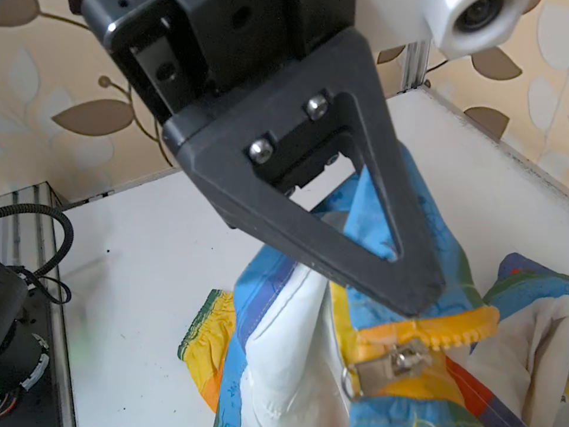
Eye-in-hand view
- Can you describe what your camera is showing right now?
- A black gripper is reaching over a colorful piece of fabric with a zipper, which lies on a white surface in front of leaf-patterned wallpaper.
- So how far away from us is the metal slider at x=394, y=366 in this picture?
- approximately 12.0 centimetres
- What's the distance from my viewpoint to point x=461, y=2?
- approximately 15.1 centimetres
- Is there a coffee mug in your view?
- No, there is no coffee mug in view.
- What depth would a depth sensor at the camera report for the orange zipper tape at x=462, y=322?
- approximately 12.3 centimetres
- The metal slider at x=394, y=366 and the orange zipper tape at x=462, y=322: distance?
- approximately 2.6 centimetres
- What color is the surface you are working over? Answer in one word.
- White
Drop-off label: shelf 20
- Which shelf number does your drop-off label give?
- The label gives shelf 20.
